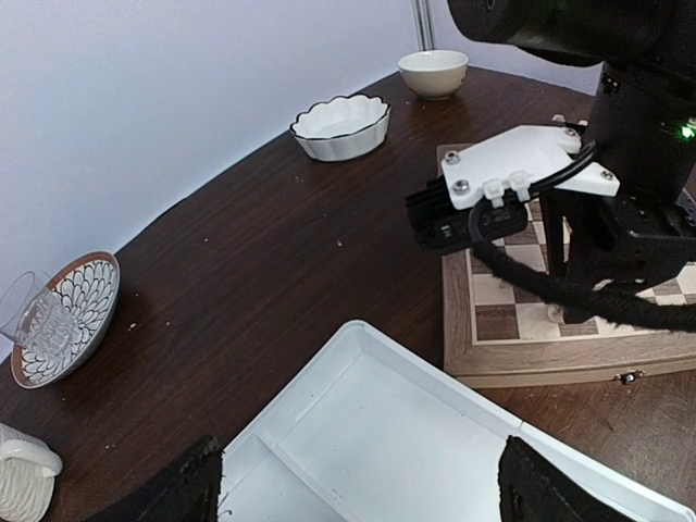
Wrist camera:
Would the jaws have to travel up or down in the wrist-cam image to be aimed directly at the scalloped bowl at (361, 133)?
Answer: Up.
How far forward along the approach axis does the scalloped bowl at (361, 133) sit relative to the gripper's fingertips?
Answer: 15.9 inches.
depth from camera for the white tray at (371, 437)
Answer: 9.1 inches.
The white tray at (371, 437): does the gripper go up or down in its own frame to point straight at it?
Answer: Down.
